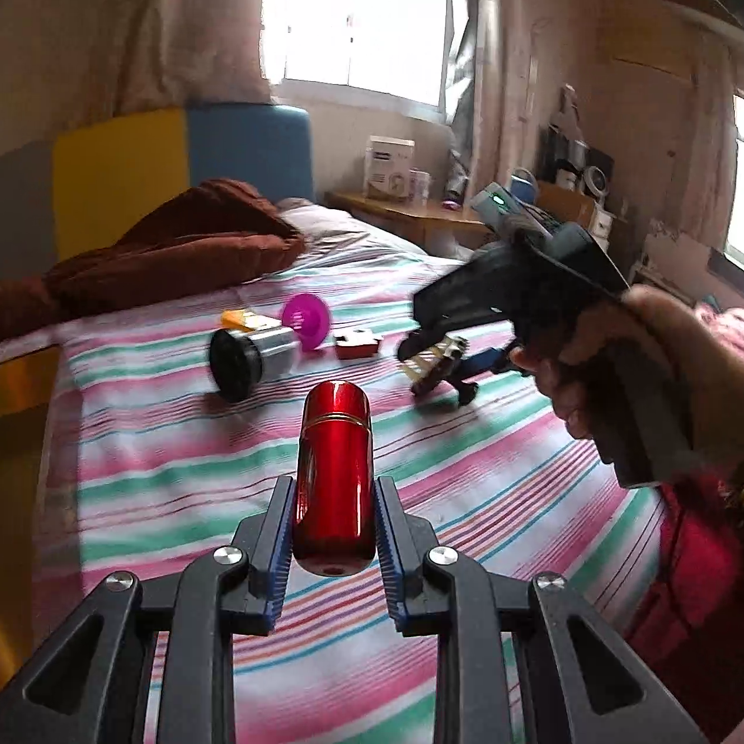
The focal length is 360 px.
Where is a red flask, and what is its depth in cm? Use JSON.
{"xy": [335, 480], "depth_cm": 10.6}
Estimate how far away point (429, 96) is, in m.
1.260
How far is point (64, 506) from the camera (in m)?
0.152
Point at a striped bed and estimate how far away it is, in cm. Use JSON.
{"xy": [489, 486], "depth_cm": 22.7}
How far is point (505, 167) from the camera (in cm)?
131.7
